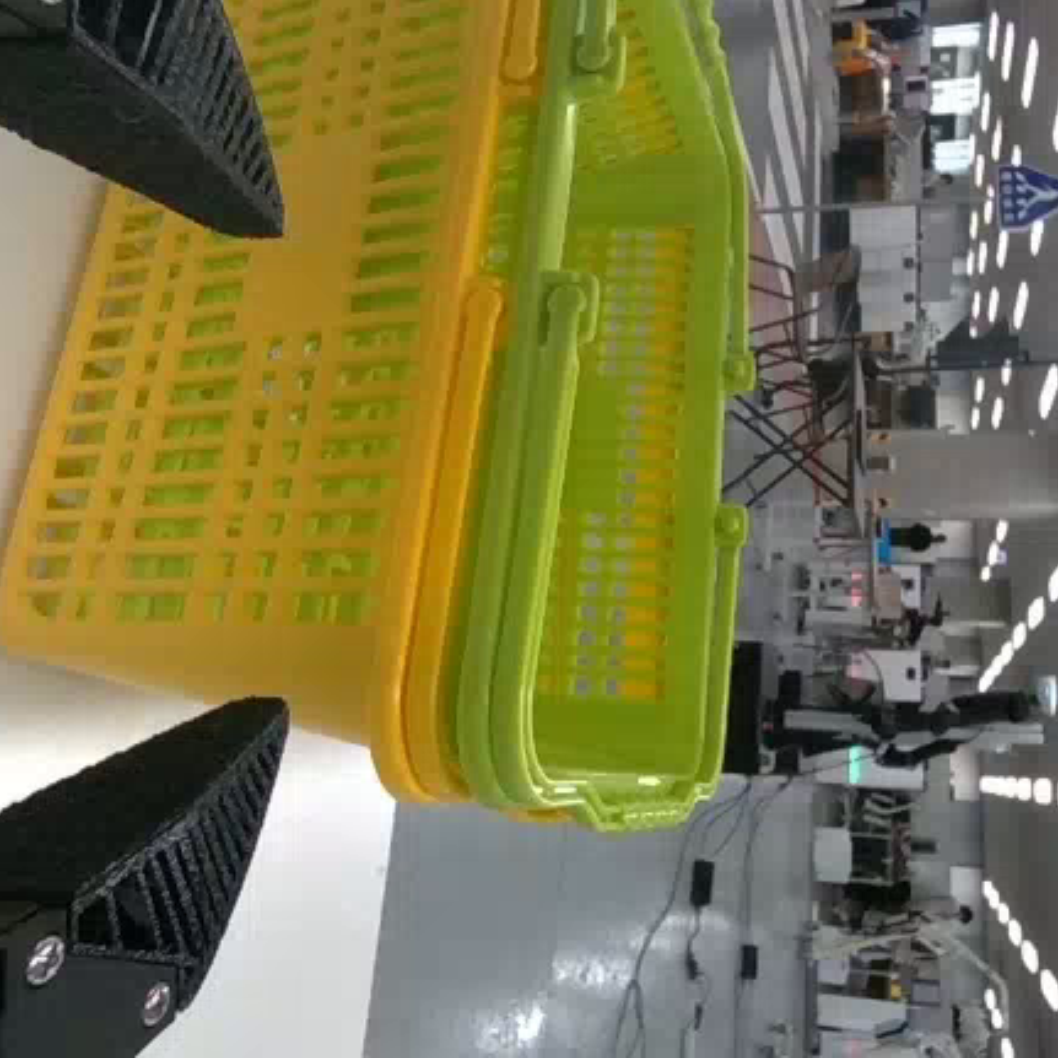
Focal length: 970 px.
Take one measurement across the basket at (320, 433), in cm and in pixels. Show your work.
Real size ≈ 30.9 cm
Edge pixels: (79, 295), (748, 365)
Size in the image = √((748 − 79)² + (365 − 295)²) = 673 px
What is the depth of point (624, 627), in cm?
48.2
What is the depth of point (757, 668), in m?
4.43
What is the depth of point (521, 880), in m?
2.56
